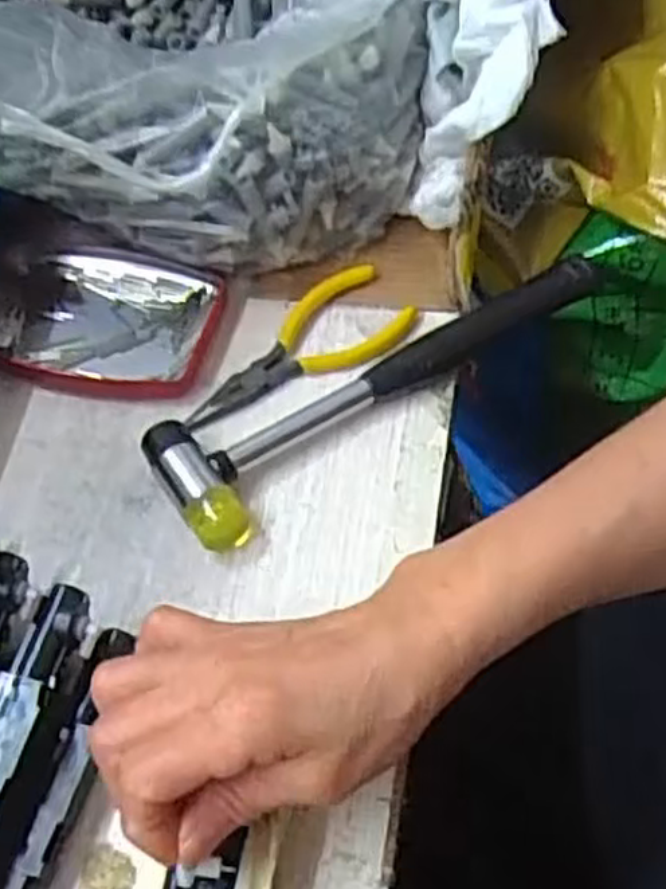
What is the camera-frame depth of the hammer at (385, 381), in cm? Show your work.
Edges: (146, 462), (600, 282)
Actual size across the line of sight ~ 22.7 cm
Size in the image = sqrt((600 - 146)**2 + (462 - 282)**2) = 488 px
Focal length ~ 980 px
Distance = focal length * actual size / size in the image = 980 * 22.7 / 488 = 45.6 cm
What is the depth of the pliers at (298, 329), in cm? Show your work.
Edges: (185, 424), (419, 312)
Actual size across the line of sight ~ 12.4 cm
Size in the image = sqrt((419 - 185)**2 + (424 - 312)**2) = 259 px
Distance = focal length * actual size / size in the image = 980 * 12.4 / 259 = 46.9 cm
